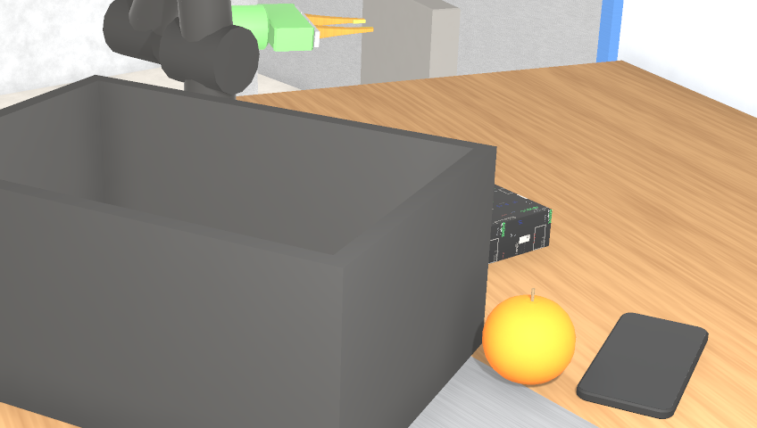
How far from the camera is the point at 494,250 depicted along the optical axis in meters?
1.162

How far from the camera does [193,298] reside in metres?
0.792

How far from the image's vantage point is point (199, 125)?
3.451 ft

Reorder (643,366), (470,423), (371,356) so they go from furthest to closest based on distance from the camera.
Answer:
(643,366), (470,423), (371,356)

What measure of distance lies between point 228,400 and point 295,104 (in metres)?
0.851

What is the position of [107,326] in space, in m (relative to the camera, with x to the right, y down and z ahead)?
(-0.182, 0.076, 0.833)

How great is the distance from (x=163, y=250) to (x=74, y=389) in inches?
5.78

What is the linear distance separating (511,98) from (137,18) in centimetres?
54.6

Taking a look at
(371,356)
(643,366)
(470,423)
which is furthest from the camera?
(643,366)

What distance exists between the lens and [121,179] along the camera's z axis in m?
1.109

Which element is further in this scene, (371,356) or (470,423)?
(470,423)

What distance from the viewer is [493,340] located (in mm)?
933

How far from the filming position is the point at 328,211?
3.359ft

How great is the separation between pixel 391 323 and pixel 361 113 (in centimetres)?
79.5

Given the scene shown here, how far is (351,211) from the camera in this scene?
1.014 meters

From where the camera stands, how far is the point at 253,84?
10.216 ft

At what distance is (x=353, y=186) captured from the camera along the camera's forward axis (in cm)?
100.5

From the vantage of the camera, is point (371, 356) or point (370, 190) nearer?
point (371, 356)

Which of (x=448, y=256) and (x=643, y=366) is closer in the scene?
(x=448, y=256)

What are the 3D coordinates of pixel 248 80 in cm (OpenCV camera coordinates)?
(-13.5, -13.9, 129.0)

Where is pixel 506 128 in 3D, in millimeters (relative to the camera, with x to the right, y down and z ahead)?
(160, -107, 1552)

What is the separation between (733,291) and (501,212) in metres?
0.224

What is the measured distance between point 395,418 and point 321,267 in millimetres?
173
